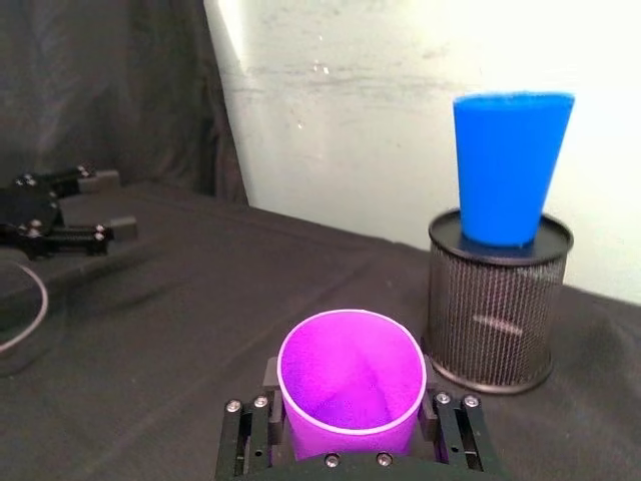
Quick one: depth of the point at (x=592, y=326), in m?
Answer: The camera is 0.302 m from the point at (x=592, y=326).
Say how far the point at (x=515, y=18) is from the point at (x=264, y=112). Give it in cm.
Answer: It's about 56.8 cm.
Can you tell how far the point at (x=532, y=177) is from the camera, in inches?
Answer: Approximately 8.4 in.
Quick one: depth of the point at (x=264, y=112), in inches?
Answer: 37.4 in, roughly.
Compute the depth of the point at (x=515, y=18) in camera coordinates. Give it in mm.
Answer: Estimated at 559 mm.
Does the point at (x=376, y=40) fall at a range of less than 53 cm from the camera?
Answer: no
